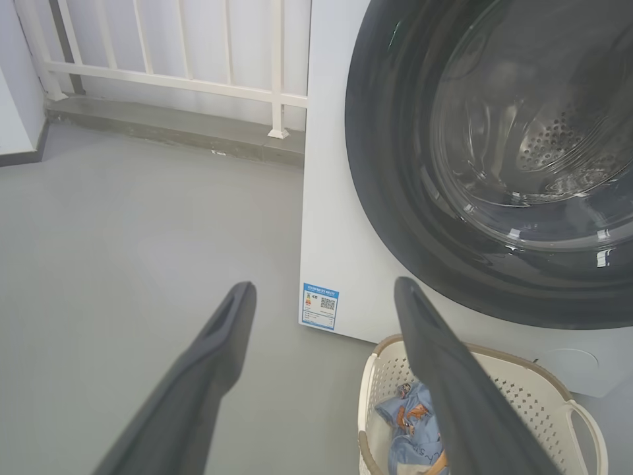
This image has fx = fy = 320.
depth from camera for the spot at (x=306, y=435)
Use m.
0.475
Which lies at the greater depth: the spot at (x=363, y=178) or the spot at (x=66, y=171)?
spot at (x=66, y=171)
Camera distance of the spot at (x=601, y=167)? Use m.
0.355
